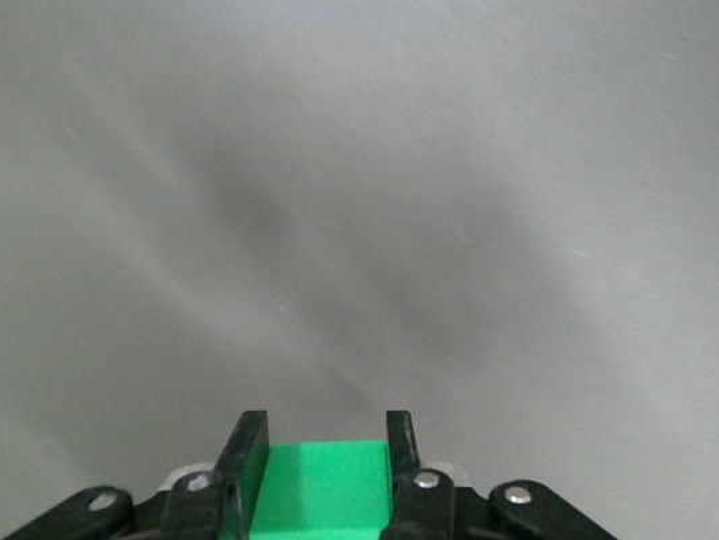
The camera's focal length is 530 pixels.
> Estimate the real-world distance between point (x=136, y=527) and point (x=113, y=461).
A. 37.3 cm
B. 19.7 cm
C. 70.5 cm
B
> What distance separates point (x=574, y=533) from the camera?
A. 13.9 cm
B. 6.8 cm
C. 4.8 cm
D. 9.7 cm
D
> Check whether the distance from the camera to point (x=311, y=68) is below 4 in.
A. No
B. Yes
A
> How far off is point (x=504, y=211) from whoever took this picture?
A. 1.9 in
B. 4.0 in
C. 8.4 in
C
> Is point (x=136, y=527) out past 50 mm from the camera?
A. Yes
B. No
A
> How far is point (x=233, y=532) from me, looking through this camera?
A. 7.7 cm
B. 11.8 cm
B
